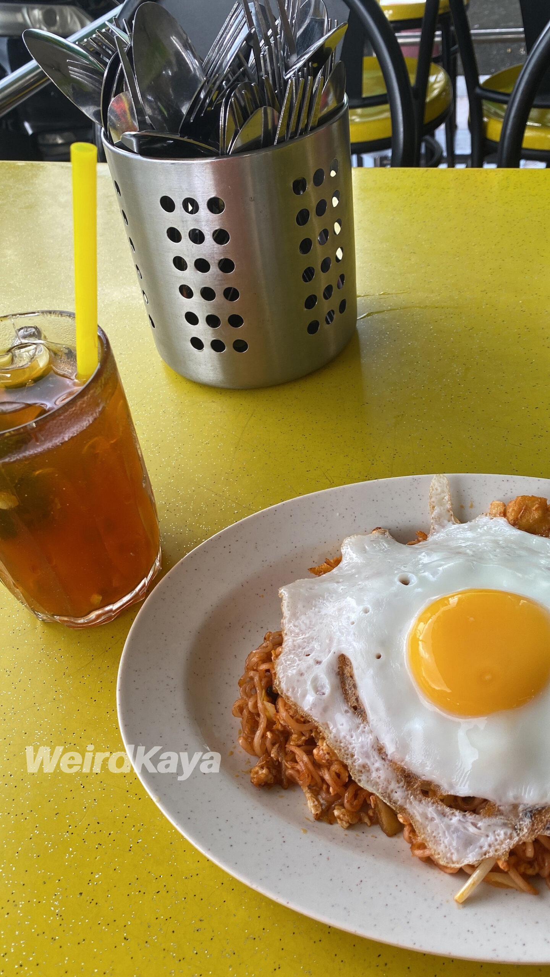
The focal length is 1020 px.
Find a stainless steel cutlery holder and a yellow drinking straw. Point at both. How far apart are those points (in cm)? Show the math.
Stainless steel cutlery holder: pixel (245, 256), depth ≈ 57.4 cm
Yellow drinking straw: pixel (84, 254), depth ≈ 42.5 cm
Difference across the image ≈ 7.1 cm
Depth difference = 57.4 - 42.5 = 14.9 cm
Distance = sqrt(difference across the image^2 + depth difference^2) = sqrt(7.1^2 + 14.9^2) = 16.5 cm
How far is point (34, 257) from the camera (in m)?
0.83
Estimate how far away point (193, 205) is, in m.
0.56
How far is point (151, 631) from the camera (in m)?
0.49
